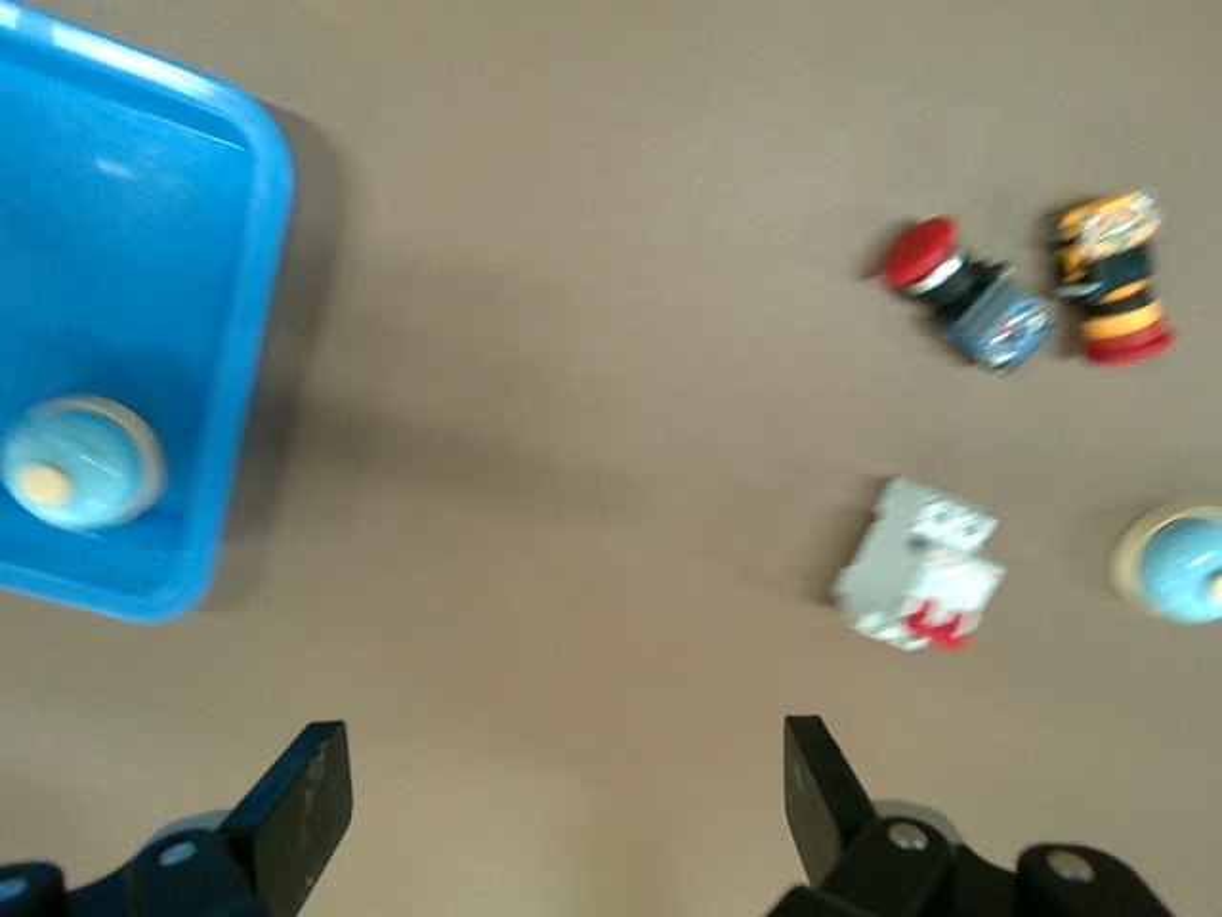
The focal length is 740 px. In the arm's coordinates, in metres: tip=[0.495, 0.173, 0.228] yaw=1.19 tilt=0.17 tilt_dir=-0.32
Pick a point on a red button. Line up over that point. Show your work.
Red button: pixel (927, 243)
Going straight down, the gripper lands at: (584, 451)
Error right in the image: about 0.158 m
Error up in the image: about 0.103 m
Image right, in the arm's axes = (cos(yaw), sin(yaw)) = (cos(1.19), sin(1.19)) = (0.372, 0.928)
Image up, in the arm's axes = (-sin(yaw), cos(yaw)) = (-0.928, 0.372)
Move = error right * image right + error up * image up = 0.158 * (0.372, 0.928) + 0.103 * (-0.928, 0.372) = (-0.037, 0.185) m
New position = tip + move = (0.495, 0.173) + (-0.037, 0.185) = (0.458, 0.358) m
Length of the move = sqrt((-0.037)^2 + 0.185^2) = 0.189 m
Lined up before the move (within 0.02 m)? 0.189 >= 0.02, so no
